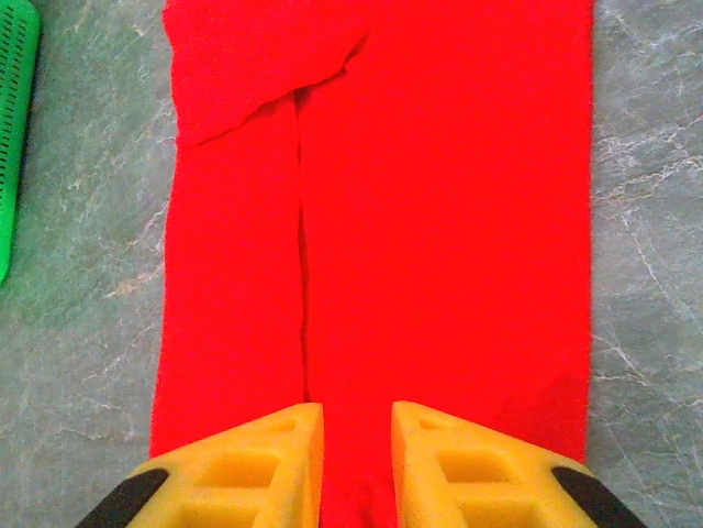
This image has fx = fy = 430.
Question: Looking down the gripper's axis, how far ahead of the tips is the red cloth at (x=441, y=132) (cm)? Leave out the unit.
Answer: 12.7

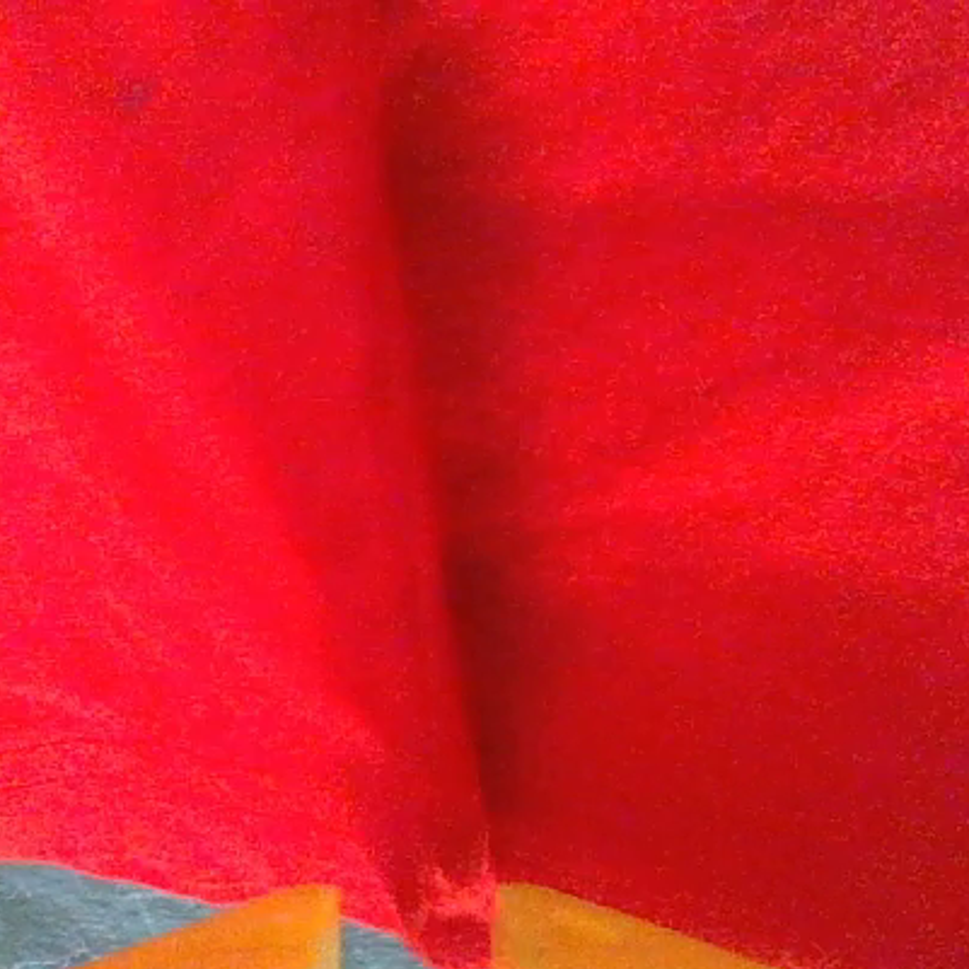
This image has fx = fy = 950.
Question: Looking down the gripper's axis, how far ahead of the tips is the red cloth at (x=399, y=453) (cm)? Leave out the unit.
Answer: 2.6

